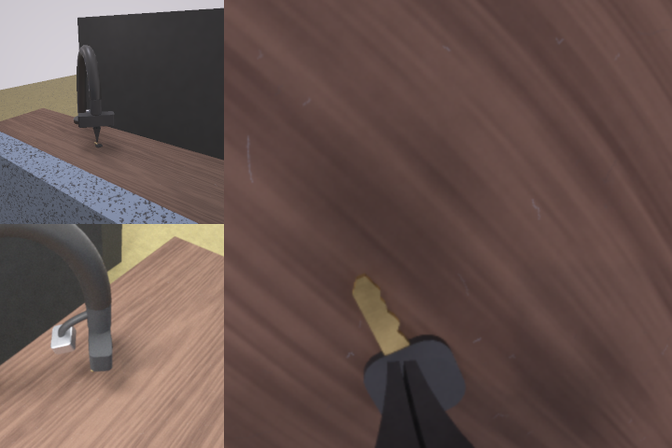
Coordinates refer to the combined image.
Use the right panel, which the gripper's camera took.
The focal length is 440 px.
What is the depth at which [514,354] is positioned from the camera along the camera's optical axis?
4.76 inches

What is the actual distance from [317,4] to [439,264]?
69 millimetres

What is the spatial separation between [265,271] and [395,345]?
3.8 centimetres

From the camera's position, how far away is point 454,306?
0.369 ft

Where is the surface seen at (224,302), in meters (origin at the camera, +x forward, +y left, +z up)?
(0.099, 0.056, -0.020)

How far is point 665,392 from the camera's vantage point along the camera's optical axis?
0.465ft

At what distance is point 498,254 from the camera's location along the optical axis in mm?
112

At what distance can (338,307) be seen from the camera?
0.347 feet

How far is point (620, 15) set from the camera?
10.4cm

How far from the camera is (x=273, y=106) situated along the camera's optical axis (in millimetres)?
91

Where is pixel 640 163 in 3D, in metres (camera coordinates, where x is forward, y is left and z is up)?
(0.115, -0.055, 0.017)

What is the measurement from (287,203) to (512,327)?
0.068m

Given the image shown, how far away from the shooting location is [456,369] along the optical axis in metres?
0.114

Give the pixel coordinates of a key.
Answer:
(401, 349)
